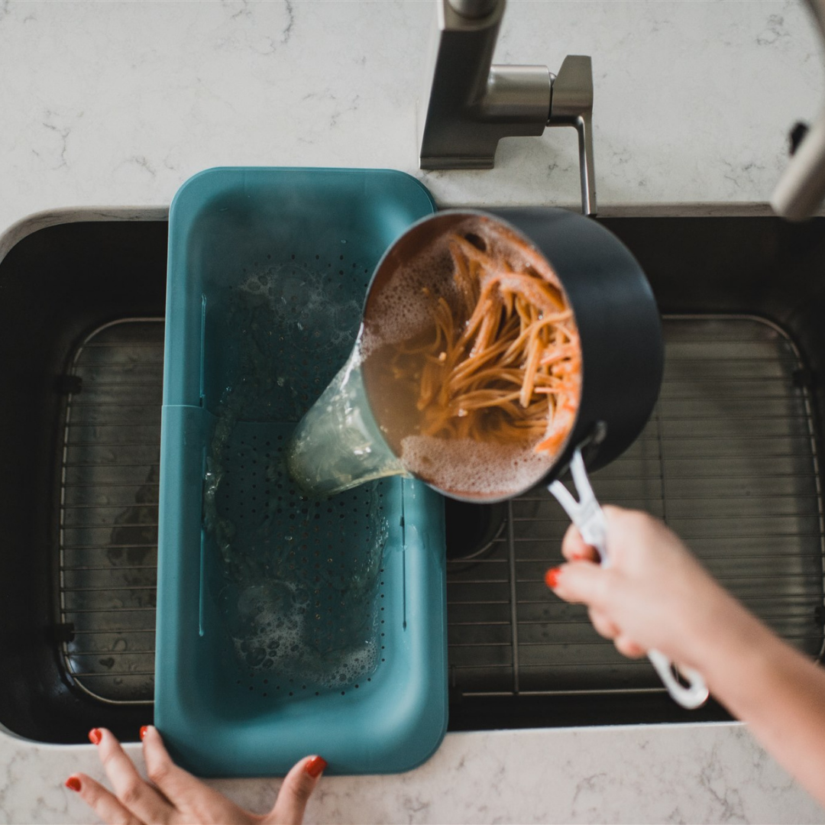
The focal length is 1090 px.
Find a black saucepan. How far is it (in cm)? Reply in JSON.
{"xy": [596, 318], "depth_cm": 64.2}
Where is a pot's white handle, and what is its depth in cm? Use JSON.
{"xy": [597, 539], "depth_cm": 65.0}
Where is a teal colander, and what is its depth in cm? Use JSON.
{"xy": [237, 519], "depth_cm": 95.9}
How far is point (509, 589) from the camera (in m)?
1.038
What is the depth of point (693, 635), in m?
0.601
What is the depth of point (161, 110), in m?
0.941
